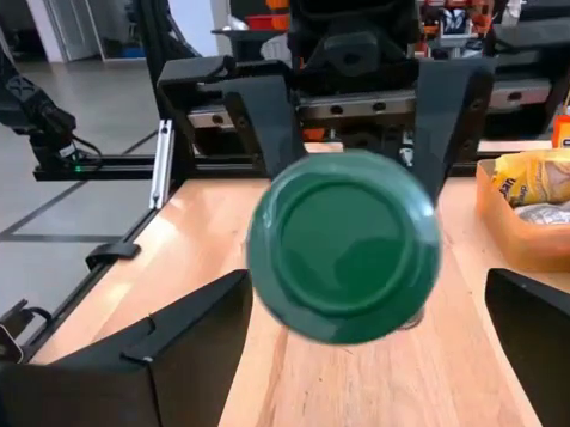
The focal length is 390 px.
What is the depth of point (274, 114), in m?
0.16
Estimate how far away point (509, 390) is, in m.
0.31
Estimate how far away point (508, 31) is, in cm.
15.6
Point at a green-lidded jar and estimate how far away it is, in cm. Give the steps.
Position in the image: (343, 244)
Edge pixels: (247, 247), (439, 247)
Apparent span = 439 - 247 = 192 px
Physical span ≈ 4.5 cm
Distance = focal length × physical span / apparent span = 390 × 4.5 / 192 = 9.1 cm
